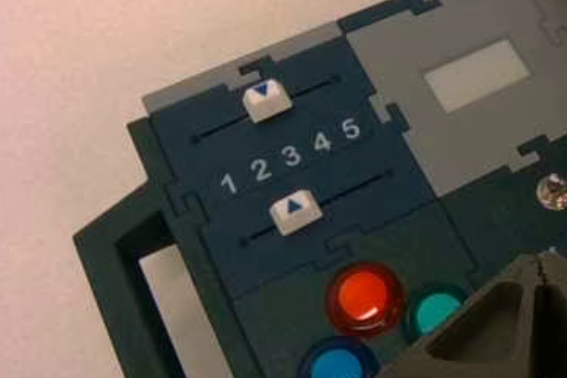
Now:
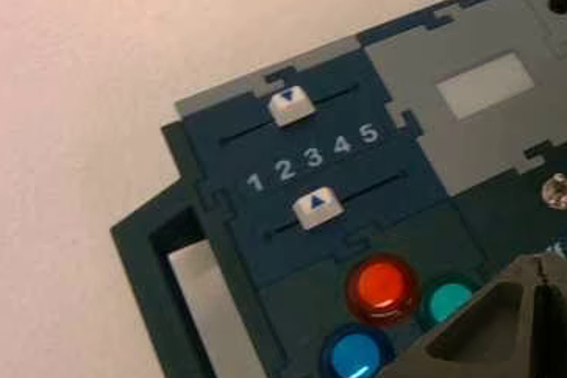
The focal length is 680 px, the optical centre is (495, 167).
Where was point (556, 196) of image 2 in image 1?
[552, 196]
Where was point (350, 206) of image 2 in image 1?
[330, 210]
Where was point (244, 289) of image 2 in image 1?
[217, 301]
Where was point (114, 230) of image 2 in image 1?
[77, 238]
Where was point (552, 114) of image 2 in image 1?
[548, 106]
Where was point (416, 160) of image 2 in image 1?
[402, 158]
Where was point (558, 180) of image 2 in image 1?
[553, 180]
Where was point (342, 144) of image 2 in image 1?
[322, 141]
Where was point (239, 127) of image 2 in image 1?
[211, 123]
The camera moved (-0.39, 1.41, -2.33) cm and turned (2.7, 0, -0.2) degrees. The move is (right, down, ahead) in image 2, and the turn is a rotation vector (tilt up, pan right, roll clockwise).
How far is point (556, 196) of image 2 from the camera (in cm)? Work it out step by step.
Match in image 1: (552, 196)
Lens distortion: small
Without the rotation = (552, 196) rotated by (-2.7, 0, 0.2) degrees = (552, 228)
Disparity in y = 228 − 196 = 32 px
Pixels from centre = 228 − 167 = 61 px
Depth = (focal length × move down − pixels from centre × move ahead) ÷ disparity = (680 × 1.41 − 61 × (-2.33)) ÷ 32 = (958.8 − (-142.13)) ÷ 32 = 1100.93 ÷ 32 = 34.4 cm
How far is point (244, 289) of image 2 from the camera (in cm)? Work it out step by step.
Match in image 1: (217, 301)
Lens distortion: small
Without the rotation = (217, 301) rotated by (-2.7, 0, 0.2) degrees = (214, 334)
Disparity in y = 334 − 289 = 45 px
Pixels from centre = 334 − 167 = 167 px
Depth = (focal length × move down − pixels from centre × move ahead) ÷ disparity = (680 × 1.41 − 167 × (-2.33)) ÷ 45 = (958.8 − (-389.11)) ÷ 45 = 1347.91 ÷ 45 = 30.0 cm
